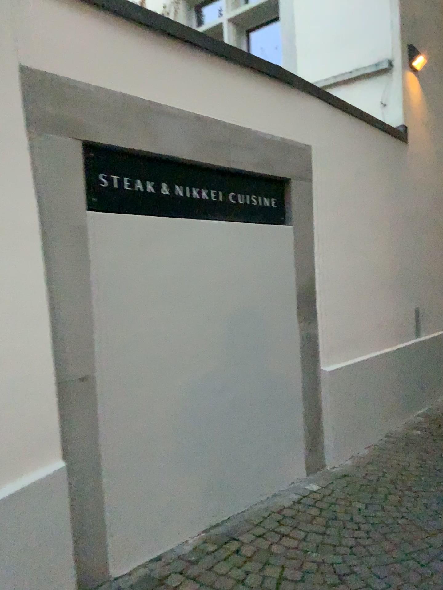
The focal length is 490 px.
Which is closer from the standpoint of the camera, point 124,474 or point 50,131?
point 50,131

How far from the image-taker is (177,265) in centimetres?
240

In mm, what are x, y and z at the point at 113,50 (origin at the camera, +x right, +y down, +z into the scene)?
(-471, -1043, 2145)

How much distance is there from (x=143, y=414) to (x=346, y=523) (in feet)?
3.93

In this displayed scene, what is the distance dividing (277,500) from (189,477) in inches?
24.2

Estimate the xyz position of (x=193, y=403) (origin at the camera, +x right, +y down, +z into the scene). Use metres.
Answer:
(-0.13, 0.58, 2.46)

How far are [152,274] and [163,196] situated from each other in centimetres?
41

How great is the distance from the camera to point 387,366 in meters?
4.17

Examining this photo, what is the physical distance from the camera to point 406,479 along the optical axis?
3.00 meters

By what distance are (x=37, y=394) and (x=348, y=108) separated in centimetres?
317

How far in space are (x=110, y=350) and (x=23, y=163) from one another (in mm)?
835

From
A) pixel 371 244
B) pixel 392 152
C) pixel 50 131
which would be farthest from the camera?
pixel 392 152

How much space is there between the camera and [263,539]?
7.65 ft

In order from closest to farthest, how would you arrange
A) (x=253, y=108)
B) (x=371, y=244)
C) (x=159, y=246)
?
1. (x=159, y=246)
2. (x=253, y=108)
3. (x=371, y=244)

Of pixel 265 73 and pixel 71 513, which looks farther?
pixel 265 73

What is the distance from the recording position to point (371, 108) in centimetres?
485

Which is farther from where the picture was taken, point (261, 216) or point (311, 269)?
point (311, 269)

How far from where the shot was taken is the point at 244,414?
108 inches

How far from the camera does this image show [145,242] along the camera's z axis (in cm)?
227

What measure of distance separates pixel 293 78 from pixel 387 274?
1992mm

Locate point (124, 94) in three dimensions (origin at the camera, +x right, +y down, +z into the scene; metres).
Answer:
(-0.43, -0.87, 2.18)

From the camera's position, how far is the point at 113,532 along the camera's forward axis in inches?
82.8

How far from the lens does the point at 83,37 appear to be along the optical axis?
204cm
